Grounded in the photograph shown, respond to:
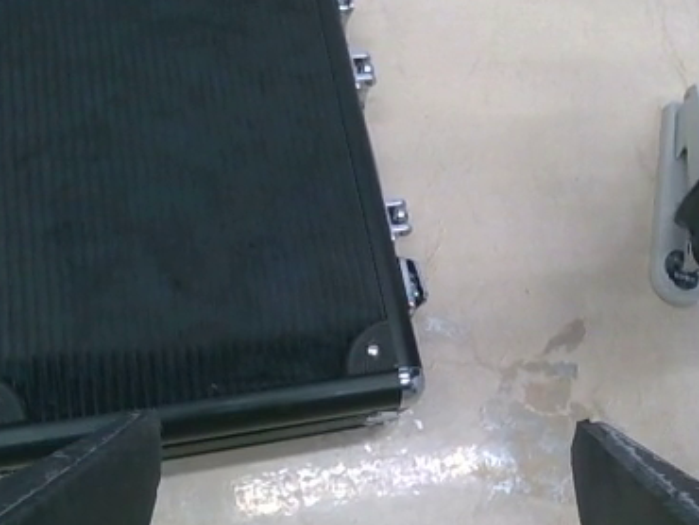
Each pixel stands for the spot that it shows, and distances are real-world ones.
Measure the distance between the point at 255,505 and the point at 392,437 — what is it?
77mm

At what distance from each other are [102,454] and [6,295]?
22.1cm

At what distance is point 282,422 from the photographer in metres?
0.321

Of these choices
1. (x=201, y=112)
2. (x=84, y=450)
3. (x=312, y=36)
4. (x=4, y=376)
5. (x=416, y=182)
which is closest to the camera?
(x=84, y=450)

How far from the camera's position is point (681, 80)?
0.522m

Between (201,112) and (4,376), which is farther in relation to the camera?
(201,112)

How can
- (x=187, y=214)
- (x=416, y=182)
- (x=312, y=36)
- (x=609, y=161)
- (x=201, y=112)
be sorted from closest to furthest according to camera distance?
1. (x=187, y=214)
2. (x=201, y=112)
3. (x=312, y=36)
4. (x=416, y=182)
5. (x=609, y=161)

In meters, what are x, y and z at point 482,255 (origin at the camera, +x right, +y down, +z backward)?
(0.079, -0.004, -0.432)

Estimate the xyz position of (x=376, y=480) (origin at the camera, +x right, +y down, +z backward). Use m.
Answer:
(0.014, 0.111, -0.367)

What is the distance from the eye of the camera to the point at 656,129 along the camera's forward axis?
19.64 inches

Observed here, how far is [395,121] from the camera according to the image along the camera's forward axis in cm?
46.3

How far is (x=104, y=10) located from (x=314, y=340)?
0.201m

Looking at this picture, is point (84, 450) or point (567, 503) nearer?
point (84, 450)

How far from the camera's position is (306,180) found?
0.364 m

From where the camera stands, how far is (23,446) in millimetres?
293

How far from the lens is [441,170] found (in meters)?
0.453

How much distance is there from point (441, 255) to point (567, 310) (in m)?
0.082

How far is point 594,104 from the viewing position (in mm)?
498

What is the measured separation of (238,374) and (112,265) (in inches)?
2.89

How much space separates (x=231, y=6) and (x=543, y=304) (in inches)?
9.36

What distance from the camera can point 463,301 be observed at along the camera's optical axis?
418mm

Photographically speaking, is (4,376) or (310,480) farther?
(310,480)

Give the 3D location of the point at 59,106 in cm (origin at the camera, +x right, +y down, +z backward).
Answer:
(-13.4, -7.2, -35.8)
